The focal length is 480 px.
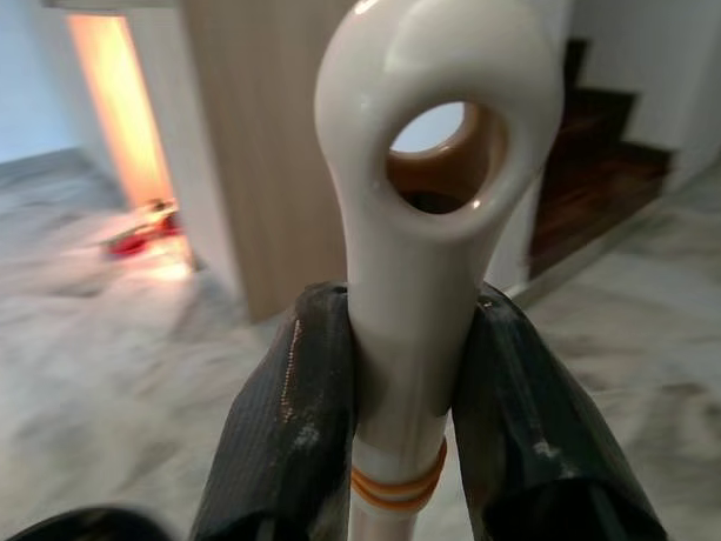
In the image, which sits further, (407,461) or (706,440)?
(706,440)

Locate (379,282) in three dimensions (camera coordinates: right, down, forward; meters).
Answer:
(0.003, 0.002, 0.069)

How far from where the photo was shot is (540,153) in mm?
65

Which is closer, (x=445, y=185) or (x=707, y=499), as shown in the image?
(x=445, y=185)

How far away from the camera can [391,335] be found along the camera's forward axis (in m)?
0.074

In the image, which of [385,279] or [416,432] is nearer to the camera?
[385,279]

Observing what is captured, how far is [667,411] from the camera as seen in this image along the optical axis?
3.238ft

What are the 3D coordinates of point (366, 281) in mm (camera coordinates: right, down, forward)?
(1, 2, 71)

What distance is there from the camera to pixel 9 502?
2.951 feet

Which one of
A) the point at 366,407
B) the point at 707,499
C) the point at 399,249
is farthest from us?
the point at 707,499

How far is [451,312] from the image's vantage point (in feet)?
0.235

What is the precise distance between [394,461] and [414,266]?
0.164 feet

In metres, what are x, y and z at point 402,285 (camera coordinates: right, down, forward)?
(0.006, 0.002, 0.068)

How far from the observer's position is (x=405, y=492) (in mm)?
105

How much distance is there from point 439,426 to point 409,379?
0.80 inches

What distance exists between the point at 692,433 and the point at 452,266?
1.141 meters

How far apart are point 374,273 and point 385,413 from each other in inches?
1.21

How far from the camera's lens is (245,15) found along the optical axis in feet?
3.117

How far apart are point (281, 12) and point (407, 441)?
1.072 meters

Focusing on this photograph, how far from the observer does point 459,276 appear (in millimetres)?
68

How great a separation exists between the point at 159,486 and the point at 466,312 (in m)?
1.003

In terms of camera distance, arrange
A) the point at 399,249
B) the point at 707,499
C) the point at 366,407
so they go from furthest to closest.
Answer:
the point at 707,499
the point at 366,407
the point at 399,249

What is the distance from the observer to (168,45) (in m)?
1.007
